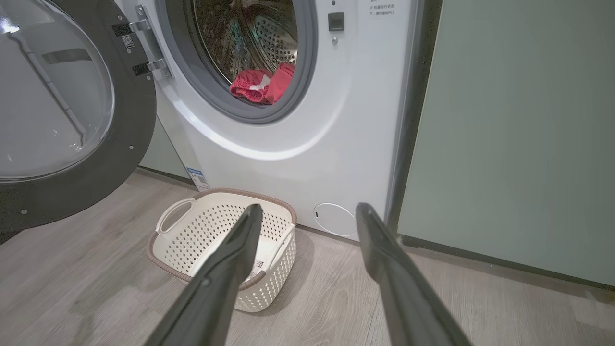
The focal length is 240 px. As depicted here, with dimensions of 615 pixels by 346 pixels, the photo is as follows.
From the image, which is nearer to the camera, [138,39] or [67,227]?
[138,39]

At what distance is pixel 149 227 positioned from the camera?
79.7cm

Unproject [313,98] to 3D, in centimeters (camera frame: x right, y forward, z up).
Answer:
(0.9, 43.6, 17.7)

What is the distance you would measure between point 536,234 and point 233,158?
664 millimetres

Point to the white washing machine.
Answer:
(346,120)

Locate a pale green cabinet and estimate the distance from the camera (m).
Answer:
(519, 120), 0.318 m

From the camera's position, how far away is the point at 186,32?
0.499 metres

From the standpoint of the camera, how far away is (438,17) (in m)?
0.300

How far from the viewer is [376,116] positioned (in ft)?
1.264

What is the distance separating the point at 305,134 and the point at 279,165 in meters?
0.110

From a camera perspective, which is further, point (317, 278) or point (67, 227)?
point (67, 227)

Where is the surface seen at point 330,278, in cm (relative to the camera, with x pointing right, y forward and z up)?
(5.4, 58.4, -21.0)

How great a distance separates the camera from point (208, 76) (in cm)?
55.6

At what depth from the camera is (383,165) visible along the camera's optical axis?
0.438m

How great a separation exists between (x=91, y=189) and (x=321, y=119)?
19.13 inches

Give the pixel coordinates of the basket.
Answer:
(192, 240)

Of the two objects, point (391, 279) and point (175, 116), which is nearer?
point (391, 279)

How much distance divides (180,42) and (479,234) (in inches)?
29.18

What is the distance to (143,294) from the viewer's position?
1.957 feet

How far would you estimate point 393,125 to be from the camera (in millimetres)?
384
